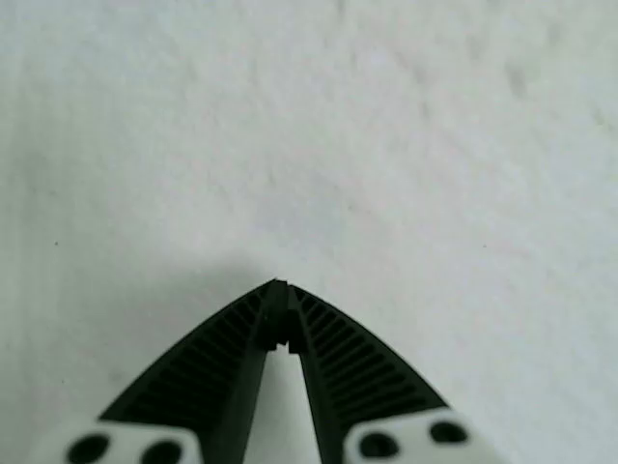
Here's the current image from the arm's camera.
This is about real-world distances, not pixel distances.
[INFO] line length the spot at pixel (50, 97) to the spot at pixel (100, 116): 22 mm.
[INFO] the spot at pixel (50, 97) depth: 161 mm.
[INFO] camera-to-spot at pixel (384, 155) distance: 146 mm.
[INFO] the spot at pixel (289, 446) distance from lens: 136 mm.
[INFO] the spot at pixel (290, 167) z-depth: 149 mm.
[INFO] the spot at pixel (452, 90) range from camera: 147 mm.
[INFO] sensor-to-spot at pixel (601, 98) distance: 142 mm.
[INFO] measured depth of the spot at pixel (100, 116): 158 mm.
